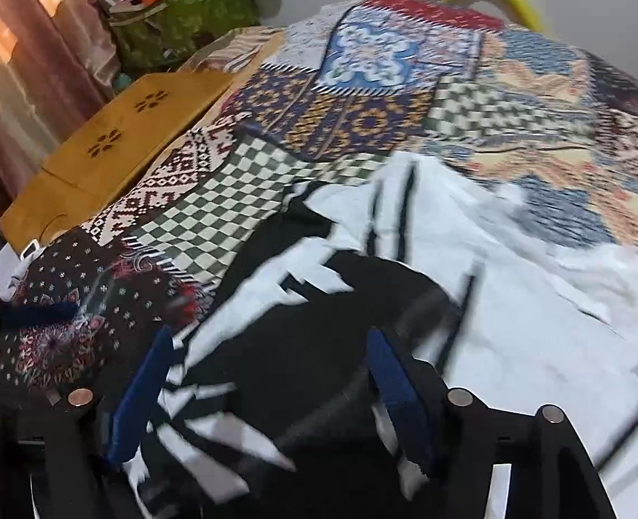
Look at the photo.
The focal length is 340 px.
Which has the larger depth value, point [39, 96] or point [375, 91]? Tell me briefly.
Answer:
Point [39, 96], I'd say.
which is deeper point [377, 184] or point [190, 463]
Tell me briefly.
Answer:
Point [377, 184] is the more distant one.
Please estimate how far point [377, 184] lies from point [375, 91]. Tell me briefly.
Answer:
About 22.5 cm, straight-line.
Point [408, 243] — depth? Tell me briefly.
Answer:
The depth is 19.2 cm.
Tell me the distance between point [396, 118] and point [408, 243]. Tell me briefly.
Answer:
22.6 cm
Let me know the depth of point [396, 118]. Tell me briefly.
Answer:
Close to 35.9 cm.
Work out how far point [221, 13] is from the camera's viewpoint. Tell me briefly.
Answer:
Depth: 110.1 cm.
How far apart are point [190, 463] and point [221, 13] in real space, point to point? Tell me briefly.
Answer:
Approximately 149.8 cm.
